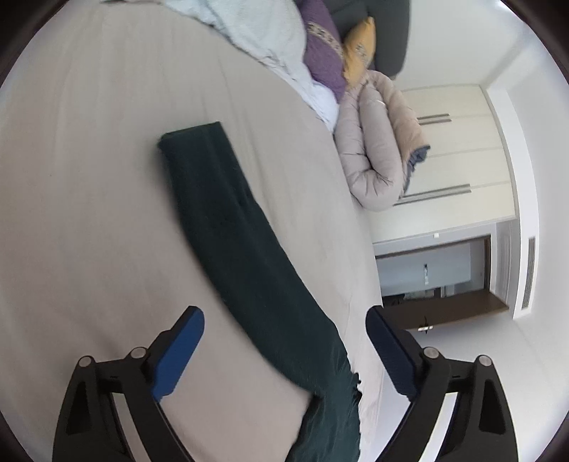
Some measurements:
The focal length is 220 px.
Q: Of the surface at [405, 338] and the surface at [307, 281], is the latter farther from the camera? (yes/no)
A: Yes
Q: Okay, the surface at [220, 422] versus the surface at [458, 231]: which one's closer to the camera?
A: The surface at [220, 422]
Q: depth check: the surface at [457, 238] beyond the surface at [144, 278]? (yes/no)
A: Yes
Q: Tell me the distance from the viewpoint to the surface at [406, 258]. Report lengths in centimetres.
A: 341.4 cm
